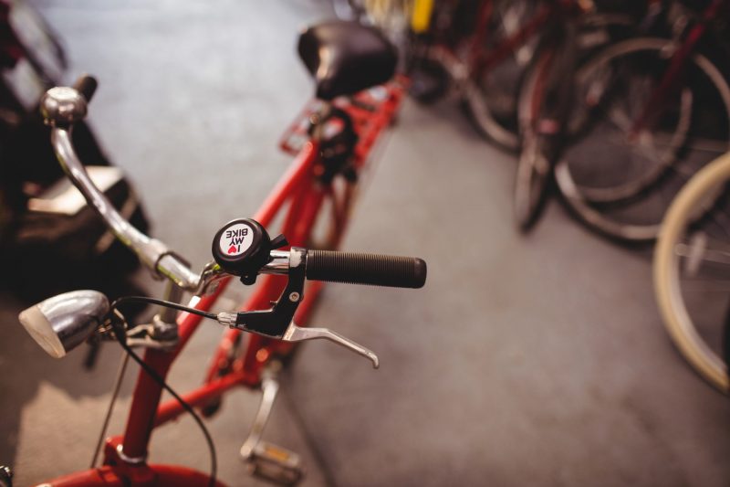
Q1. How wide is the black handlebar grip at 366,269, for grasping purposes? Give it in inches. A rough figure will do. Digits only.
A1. 1

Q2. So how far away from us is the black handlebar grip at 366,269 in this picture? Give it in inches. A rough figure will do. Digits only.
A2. 20

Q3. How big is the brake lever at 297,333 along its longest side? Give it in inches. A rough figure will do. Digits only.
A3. 6

